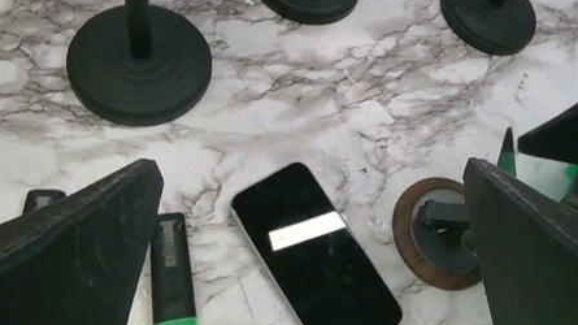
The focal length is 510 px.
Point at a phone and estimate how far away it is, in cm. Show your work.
Position in the image: (344, 304)
Edge pixels: (280, 288), (356, 240)
Apparent size = sqrt((356 - 280)^2 + (288 - 240)^2) = 90 px
Real size ≈ 6.7 cm
Depth = focal length * real size / apparent size = 510 * 6.7 / 90 = 38.0 cm
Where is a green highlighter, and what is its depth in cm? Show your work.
Position in the image: (173, 300)
Edge pixels: (153, 296), (193, 294)
Apparent size = sqrt((193 - 153)^2 + (296 - 294)^2) = 40 px
Real size ≈ 2.6 cm
Depth = focal length * real size / apparent size = 510 * 2.6 / 40 = 33.1 cm
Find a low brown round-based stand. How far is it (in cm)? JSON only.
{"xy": [433, 252], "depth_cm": 40.4}
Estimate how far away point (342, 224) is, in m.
0.396
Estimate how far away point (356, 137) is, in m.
0.448
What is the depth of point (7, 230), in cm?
9.2
